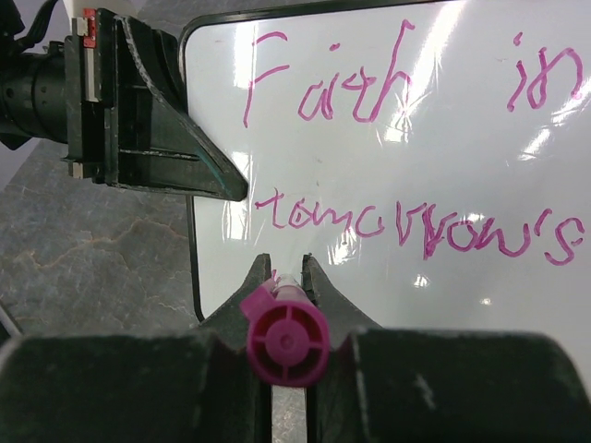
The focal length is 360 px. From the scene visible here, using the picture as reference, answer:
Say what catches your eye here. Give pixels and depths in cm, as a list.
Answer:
- white marker [287,343]: 5.8 cm

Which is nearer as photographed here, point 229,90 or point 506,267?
point 506,267

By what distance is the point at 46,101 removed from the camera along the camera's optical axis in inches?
8.85

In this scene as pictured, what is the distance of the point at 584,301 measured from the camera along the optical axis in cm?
17.0

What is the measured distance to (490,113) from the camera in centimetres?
17.3

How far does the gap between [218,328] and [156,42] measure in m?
0.219

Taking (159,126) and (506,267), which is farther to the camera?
(159,126)

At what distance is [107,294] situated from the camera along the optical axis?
1.217 feet

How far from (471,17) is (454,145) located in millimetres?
58

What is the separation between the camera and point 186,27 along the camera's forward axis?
0.712 feet

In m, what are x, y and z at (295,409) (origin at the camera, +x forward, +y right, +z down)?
(0.263, 0.001, 0.137)

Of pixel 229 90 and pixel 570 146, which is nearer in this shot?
pixel 570 146

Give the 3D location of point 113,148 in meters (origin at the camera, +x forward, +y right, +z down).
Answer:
(0.225, -0.114, -0.047)

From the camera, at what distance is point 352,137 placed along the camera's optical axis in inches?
7.83

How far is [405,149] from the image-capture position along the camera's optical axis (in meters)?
0.190

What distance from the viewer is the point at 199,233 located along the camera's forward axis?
250 millimetres

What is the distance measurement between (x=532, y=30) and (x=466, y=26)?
27 mm

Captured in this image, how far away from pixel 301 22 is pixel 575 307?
0.200 m
